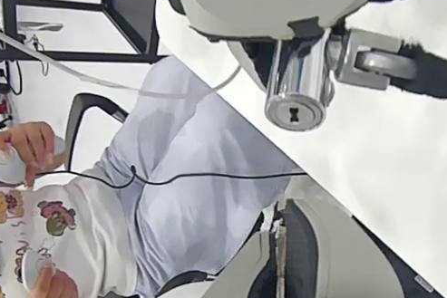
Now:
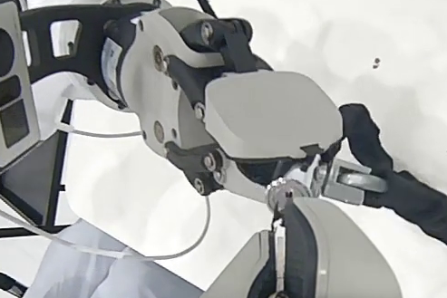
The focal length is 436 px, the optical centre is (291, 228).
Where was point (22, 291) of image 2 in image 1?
[123, 116]
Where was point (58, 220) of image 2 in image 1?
[160, 47]
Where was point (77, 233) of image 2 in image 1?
[167, 68]
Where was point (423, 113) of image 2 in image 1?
out of view
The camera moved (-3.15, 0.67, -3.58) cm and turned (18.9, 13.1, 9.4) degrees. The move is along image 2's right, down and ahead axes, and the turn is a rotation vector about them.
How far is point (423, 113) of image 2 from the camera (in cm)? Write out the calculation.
Match in image 1: out of view, so can't triangulate
Depth ≈ 37.4 cm
